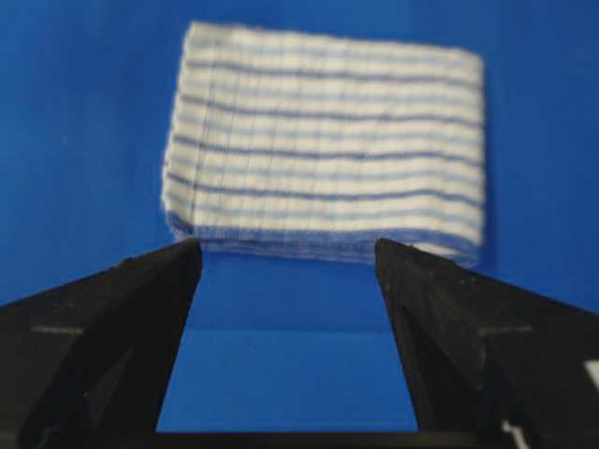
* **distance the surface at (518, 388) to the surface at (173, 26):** 14.5 inches
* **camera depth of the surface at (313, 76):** 14.3 inches
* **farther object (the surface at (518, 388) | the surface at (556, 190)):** The surface at (556, 190)
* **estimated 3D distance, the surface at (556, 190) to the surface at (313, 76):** 6.1 inches
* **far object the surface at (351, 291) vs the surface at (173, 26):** The surface at (173, 26)
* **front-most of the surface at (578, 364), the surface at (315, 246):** The surface at (578, 364)
